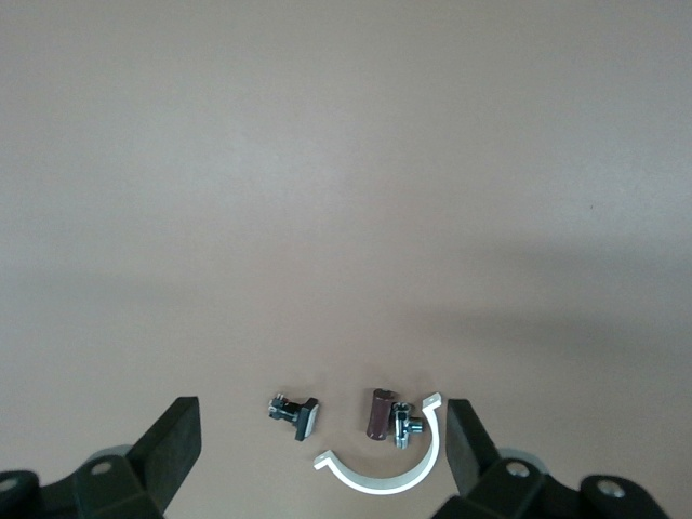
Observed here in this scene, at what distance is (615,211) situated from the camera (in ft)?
1.664

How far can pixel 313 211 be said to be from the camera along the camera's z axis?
0.547m

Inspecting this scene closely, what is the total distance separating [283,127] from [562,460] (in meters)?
0.574

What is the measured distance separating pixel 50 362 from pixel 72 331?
66mm

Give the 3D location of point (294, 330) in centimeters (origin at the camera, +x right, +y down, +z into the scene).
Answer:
(-7.5, 9.0, 57.3)

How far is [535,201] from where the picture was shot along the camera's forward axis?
1.692 feet

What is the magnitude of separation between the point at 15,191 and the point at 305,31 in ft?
1.520

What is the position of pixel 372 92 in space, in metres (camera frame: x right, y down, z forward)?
(0.029, -0.213, 0.518)

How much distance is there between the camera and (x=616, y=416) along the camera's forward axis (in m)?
0.541

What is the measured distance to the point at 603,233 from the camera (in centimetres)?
51.2

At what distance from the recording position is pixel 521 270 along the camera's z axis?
20.83 inches

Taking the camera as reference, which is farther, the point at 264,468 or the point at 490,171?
the point at 264,468

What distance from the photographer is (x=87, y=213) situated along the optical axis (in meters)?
0.582

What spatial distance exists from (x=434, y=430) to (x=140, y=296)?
17.50 inches

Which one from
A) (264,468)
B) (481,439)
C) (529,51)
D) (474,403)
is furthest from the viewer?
(264,468)

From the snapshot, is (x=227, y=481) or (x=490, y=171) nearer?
(x=490, y=171)

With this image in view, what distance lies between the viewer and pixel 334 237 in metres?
0.549

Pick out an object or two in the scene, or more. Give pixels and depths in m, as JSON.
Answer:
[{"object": "white curved clip", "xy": [387, 487], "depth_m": 0.573}]
